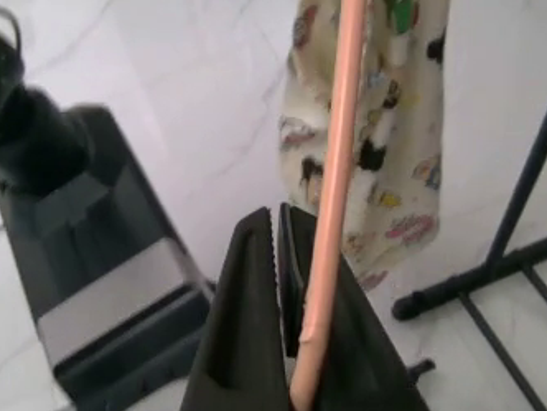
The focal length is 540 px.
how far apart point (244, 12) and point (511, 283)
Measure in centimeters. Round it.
112cm
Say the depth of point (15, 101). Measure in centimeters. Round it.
45cm
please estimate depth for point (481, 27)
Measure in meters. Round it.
1.55m
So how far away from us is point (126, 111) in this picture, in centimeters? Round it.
151cm
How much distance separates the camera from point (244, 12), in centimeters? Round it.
170cm
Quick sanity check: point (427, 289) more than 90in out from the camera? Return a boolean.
False
